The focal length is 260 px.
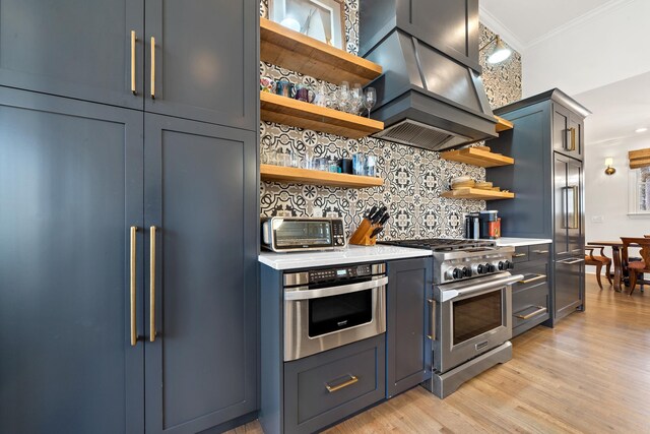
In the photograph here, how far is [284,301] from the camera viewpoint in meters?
1.25

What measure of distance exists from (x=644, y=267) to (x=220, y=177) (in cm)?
606

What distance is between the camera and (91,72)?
42.5 inches

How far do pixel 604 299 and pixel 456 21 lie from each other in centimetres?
438

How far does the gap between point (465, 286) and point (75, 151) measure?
2237 mm

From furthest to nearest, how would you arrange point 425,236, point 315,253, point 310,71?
1. point 425,236
2. point 310,71
3. point 315,253

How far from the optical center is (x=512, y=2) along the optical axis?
10.3 ft

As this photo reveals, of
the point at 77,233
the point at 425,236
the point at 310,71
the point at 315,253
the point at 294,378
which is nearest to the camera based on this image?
the point at 77,233

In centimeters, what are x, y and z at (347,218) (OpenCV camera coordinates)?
(20, 1, 226)

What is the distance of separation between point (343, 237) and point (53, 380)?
147cm

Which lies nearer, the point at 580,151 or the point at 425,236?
the point at 425,236

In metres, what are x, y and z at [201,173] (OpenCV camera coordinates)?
(-0.62, -0.22, 1.31)

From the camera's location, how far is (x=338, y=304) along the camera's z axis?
1.42 meters

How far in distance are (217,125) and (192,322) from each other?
0.99 m

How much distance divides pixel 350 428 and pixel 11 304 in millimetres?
1617

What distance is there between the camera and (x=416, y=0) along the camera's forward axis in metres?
2.08

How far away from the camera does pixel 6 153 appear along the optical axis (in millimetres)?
964

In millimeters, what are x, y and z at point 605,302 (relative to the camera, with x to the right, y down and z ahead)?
(3926, 1193, 3662)

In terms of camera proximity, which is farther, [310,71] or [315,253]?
[310,71]

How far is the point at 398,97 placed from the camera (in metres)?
1.92

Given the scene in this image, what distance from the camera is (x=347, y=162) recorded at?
2.10 meters

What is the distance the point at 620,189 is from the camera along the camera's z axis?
18.4ft

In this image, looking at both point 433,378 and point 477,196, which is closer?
point 433,378
